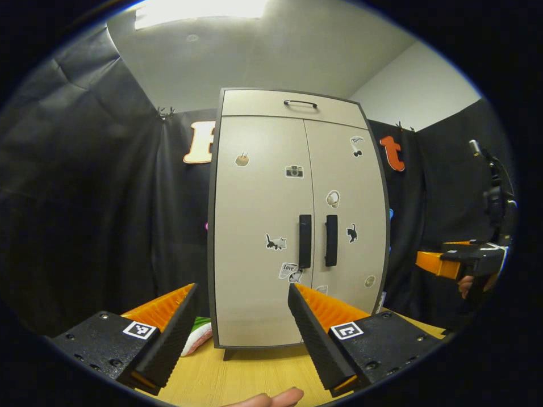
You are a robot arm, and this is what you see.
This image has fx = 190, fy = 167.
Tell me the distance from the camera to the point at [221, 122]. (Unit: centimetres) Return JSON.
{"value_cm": 46.2}
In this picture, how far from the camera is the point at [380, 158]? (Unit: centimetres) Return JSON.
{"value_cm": 52.4}
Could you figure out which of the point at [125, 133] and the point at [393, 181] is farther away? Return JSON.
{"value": "point at [393, 181]"}
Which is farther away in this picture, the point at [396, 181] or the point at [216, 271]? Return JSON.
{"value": "point at [396, 181]"}
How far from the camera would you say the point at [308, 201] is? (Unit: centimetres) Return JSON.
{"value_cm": 45.9}
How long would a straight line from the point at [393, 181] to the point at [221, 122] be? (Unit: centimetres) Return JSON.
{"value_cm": 95.7}
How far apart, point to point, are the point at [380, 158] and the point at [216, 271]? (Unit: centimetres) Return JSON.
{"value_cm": 63.4}
